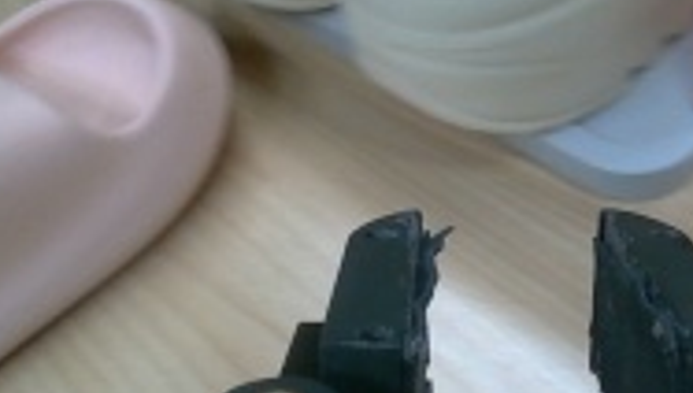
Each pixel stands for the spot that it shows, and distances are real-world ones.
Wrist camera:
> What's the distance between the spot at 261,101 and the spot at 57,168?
0.081 m.
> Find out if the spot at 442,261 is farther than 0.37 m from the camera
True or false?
False.
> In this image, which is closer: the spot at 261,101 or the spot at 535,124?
The spot at 535,124.
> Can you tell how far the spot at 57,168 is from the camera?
0.218 m.
